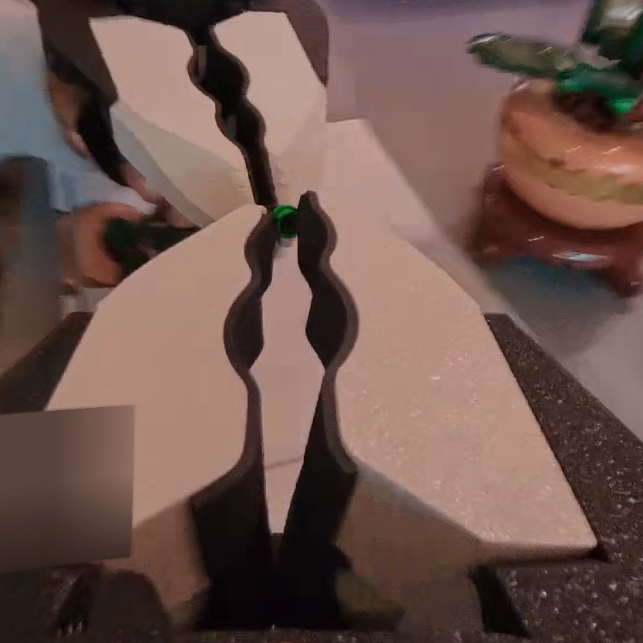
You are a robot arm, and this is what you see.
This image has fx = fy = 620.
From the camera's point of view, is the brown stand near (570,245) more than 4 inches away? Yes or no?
yes
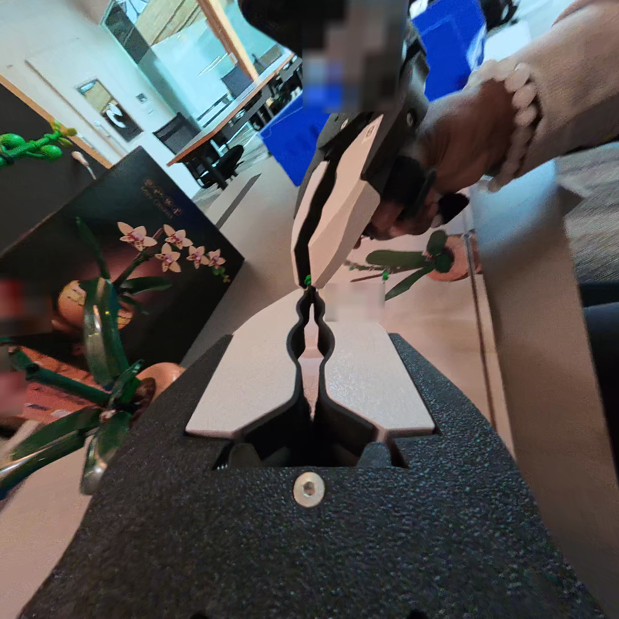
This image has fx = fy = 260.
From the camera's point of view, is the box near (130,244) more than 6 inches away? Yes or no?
yes
